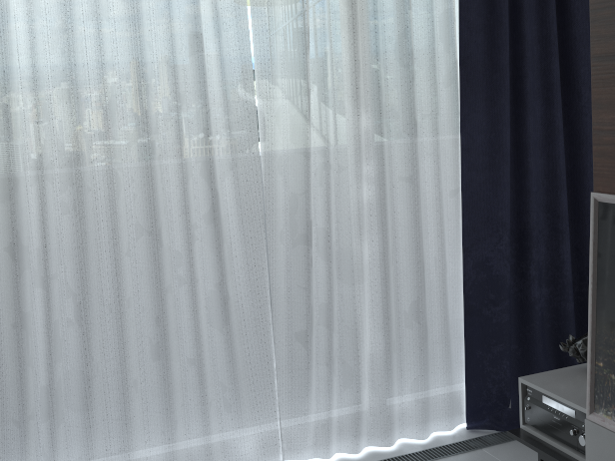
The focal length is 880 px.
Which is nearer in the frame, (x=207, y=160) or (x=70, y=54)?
(x=70, y=54)

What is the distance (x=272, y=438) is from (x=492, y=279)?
1.19 metres

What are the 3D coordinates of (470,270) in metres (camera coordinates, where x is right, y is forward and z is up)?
(0.72, 3.89, -0.18)

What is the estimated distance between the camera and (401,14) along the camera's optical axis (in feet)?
11.8

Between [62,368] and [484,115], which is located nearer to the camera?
[62,368]

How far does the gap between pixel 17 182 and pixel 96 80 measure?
0.46 m

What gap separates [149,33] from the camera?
330cm

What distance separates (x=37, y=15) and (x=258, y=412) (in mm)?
1755

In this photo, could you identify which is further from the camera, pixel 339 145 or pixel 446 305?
pixel 446 305

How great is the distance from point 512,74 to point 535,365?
4.41 ft

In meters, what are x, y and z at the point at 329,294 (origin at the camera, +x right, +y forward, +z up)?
(0.09, 3.65, -0.26)

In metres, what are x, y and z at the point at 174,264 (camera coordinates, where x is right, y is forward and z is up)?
(-0.52, 3.44, -0.13)

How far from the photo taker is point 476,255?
12.8ft

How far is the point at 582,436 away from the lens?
2.82 meters

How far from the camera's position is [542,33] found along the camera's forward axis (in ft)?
12.7

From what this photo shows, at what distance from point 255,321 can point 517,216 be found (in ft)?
4.30

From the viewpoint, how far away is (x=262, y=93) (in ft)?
11.3

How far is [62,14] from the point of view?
3115mm

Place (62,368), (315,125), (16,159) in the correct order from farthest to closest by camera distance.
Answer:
(315,125) → (62,368) → (16,159)

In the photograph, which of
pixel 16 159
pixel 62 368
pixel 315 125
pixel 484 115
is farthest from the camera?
pixel 484 115

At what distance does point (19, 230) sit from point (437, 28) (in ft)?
6.21

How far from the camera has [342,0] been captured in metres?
3.52

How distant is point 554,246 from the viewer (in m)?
4.02
